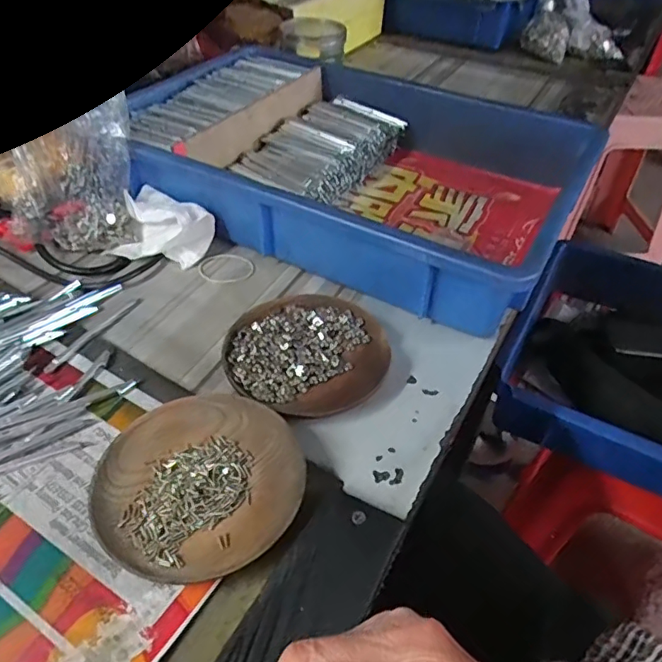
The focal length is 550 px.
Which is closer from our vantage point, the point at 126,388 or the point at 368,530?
the point at 368,530

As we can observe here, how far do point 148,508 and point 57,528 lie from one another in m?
0.053

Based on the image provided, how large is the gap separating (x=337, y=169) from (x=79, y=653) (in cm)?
44.1

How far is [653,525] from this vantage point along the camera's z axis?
56.4 cm

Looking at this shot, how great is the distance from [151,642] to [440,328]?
28.6cm

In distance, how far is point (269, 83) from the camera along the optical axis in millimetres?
595

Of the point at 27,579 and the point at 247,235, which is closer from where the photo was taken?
the point at 27,579

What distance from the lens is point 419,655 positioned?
0.596 ft

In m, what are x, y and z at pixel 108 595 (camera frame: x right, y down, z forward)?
(-0.113, 0.134, 0.278)

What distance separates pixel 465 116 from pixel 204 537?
0.511 meters

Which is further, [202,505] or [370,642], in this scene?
[202,505]

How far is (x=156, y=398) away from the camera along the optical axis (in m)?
0.371

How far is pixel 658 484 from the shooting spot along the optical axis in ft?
1.628

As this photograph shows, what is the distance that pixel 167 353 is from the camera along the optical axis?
40.4cm

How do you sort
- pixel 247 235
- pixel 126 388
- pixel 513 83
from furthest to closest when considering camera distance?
pixel 513 83, pixel 247 235, pixel 126 388

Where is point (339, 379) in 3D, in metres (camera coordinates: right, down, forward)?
(0.006, 0.034, 0.381)

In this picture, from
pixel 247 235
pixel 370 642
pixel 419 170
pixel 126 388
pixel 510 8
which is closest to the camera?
pixel 370 642

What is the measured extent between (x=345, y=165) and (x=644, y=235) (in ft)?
4.521

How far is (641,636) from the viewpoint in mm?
253

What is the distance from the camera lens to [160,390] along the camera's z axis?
37.7 cm

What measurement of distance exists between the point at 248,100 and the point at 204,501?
418 millimetres

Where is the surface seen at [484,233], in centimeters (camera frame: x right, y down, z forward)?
(14.9, -9.5, 52.9)

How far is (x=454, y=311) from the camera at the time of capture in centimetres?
42.2
